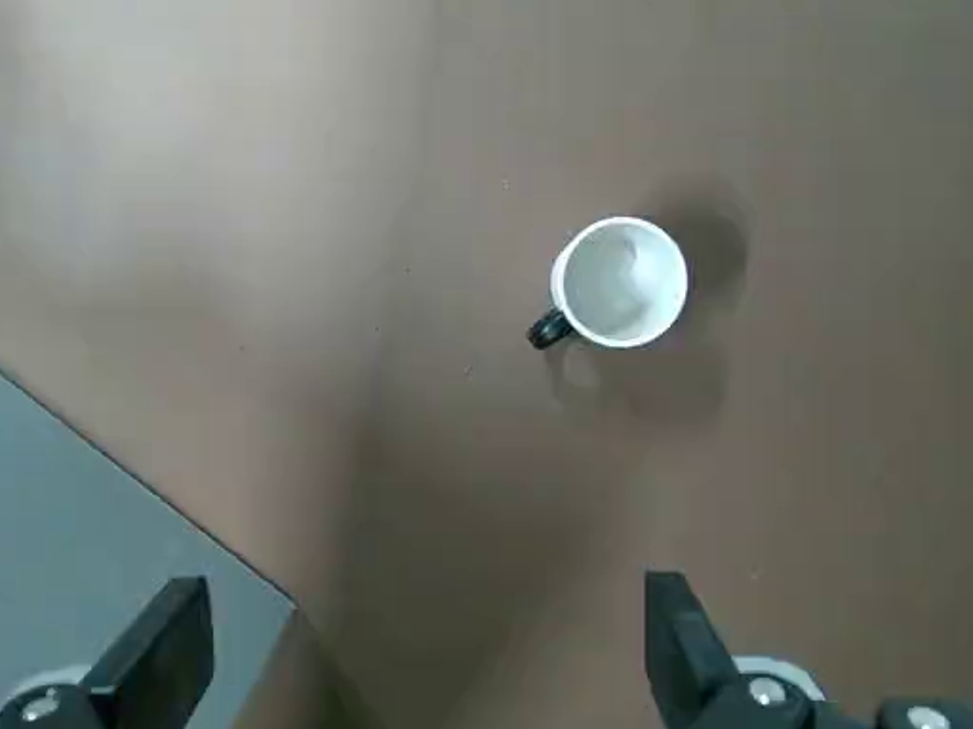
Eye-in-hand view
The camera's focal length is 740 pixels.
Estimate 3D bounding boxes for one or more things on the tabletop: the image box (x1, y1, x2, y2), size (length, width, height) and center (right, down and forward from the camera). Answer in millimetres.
- white mug: [527, 217, 689, 348], [111, 105, 76], [98, -59, 583] mm

